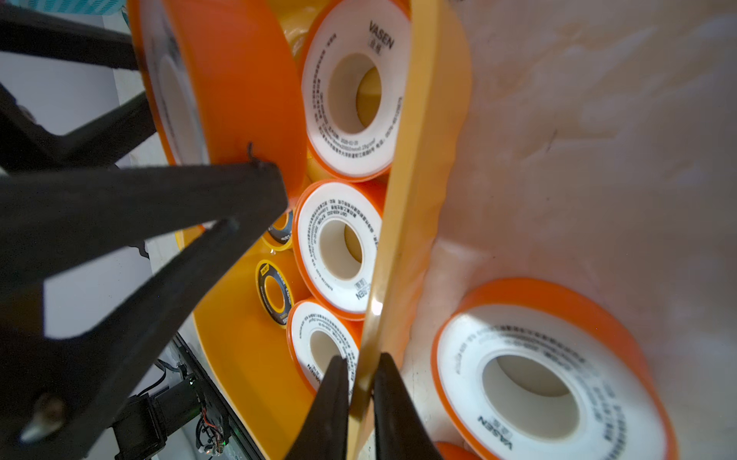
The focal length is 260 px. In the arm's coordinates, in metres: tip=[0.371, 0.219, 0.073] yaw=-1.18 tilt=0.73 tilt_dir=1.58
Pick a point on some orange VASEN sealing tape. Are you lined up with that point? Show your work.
Orange VASEN sealing tape: pixel (248, 80)
Where the gripper would land if lowered straight down: (433, 305)
Error right in the picture: about -0.018 m
Error up in the picture: about 0.090 m
Picture right, in the arm's axes = (cos(yaw), sin(yaw)) = (cos(-1.18), sin(-1.18)) = (0.381, -0.925)
Picture up, in the arm's axes = (-sin(yaw), cos(yaw)) = (0.925, 0.381)
Move = error right * picture right + error up * picture up = -0.018 * (0.381, -0.925) + 0.090 * (0.925, 0.381) = (0.076, 0.051) m
Target = tip + move = (0.371, 0.219) + (0.076, 0.051) = (0.447, 0.270) m
Distance to move = sqrt(0.076^2 + 0.051^2) = 0.092 m
Lined up (within 0.02 m)? 0.092 >= 0.02, so no
